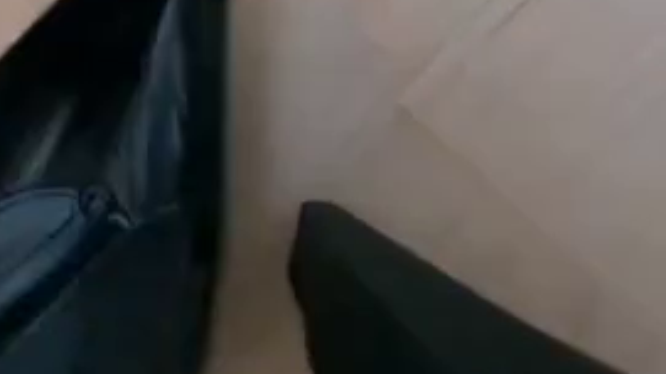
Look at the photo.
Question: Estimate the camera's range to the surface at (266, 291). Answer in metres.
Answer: ~0.117 metres

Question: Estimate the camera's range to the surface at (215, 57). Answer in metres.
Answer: ~0.110 metres

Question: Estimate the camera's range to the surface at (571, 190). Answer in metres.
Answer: ~0.112 metres

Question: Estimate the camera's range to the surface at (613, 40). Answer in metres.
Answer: ~0.112 metres

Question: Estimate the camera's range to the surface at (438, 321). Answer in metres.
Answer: ~0.075 metres

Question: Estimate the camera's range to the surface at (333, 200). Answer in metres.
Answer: ~0.115 metres

